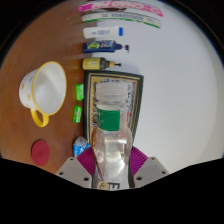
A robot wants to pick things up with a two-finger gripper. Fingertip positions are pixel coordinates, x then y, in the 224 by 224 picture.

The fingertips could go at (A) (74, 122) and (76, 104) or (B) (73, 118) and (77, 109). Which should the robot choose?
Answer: A

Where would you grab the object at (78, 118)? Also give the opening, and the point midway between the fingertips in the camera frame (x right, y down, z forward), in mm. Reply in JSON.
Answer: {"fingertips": [[74, 122], [76, 104]], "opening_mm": 90, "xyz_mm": [-182, 12, 401]}

